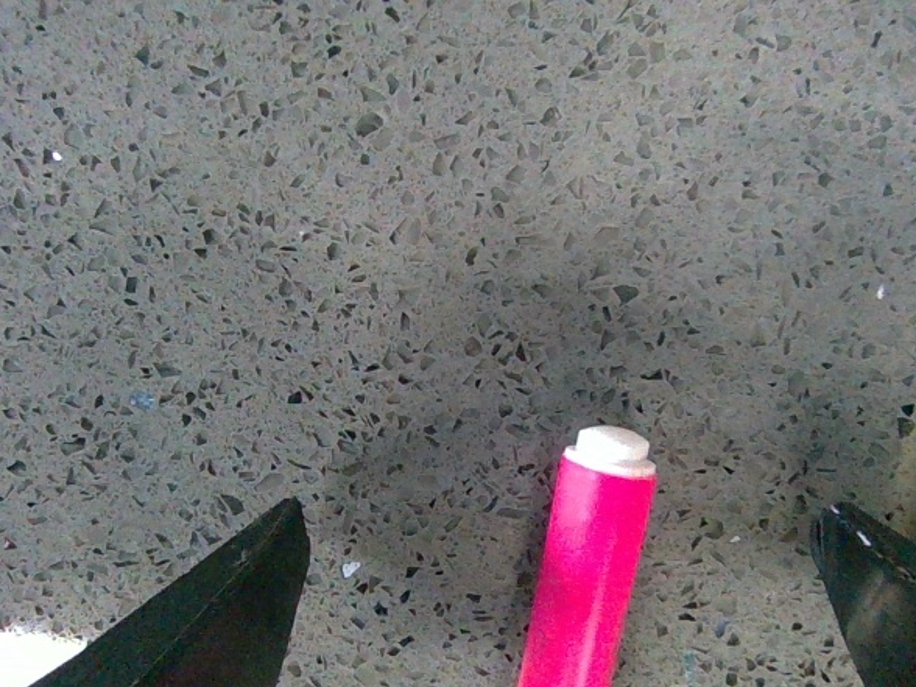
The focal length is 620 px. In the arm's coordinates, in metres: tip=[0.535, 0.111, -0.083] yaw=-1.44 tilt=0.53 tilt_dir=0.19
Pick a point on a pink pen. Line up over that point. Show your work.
Pink pen: at (584, 592)
Spot straight below the gripper: (547, 520)
Gap right in the picture ≈ 0.006 m
Gap up in the picture ≈ -0.011 m
Picture right, in the arm's axes = (cos(yaw), sin(yaw)) = (cos(-1.44), sin(-1.44)) = (0.130, -0.991)
Picture up, in the arm's axes = (-sin(yaw), cos(yaw)) = (0.991, 0.130)
Move = gap right × picture right + gap up × picture up = 0.006 × (0.130, -0.991) + (-0.011) × (0.991, 0.130) = (-0.010, -0.007) m
Goal = tip + move = (0.535, 0.111) + (-0.010, -0.007) = (0.525, 0.104) m
Length of the move = √((-0.010)² + (-0.007)²) = 0.012 m
Lined up already (within 0.02 m)? 0.012 < 0.02, so yes
